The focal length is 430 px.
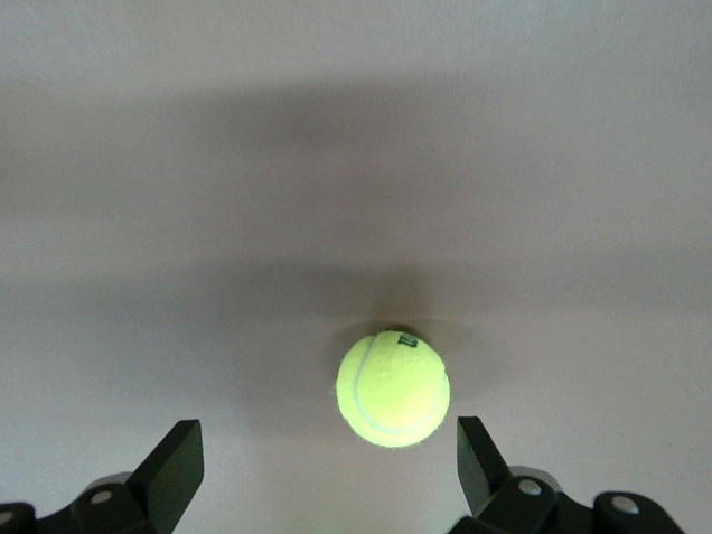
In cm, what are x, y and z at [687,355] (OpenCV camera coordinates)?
(20.0, 5.3, 25.7)

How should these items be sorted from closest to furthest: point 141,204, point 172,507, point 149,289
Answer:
point 172,507 < point 141,204 < point 149,289

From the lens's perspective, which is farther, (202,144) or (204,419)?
(204,419)

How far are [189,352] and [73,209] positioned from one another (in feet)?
0.394

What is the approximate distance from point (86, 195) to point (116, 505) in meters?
0.222

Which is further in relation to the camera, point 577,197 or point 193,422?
point 577,197

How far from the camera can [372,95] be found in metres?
0.216

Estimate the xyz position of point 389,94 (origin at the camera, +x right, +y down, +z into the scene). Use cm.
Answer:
(1.6, -8.6, 21.5)

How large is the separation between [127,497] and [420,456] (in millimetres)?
264

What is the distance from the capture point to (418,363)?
0.802ft

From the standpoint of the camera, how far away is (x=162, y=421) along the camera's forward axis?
1.146 feet

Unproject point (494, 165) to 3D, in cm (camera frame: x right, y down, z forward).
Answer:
(7.2, -5.3, 22.3)

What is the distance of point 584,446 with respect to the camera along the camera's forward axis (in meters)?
0.301

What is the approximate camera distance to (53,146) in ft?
0.831

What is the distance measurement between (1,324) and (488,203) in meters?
0.359

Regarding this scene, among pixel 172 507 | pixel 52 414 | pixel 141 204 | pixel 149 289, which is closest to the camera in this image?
pixel 172 507

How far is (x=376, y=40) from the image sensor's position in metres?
0.204

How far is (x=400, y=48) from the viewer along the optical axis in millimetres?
205

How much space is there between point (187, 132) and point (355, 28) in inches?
4.19

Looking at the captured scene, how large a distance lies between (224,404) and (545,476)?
0.235 m

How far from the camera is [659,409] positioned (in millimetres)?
278

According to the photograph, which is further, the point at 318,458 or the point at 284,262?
the point at 318,458

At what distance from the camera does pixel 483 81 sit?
0.677ft
